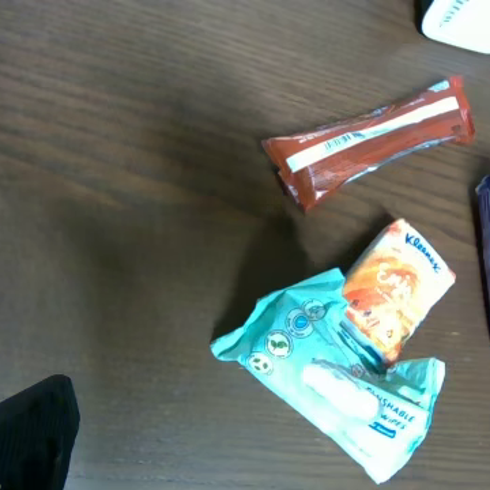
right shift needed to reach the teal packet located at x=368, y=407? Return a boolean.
true
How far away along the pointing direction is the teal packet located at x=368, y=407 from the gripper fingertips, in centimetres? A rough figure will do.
~9 cm
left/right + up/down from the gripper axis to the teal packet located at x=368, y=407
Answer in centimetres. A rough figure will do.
4 cm right and 9 cm down
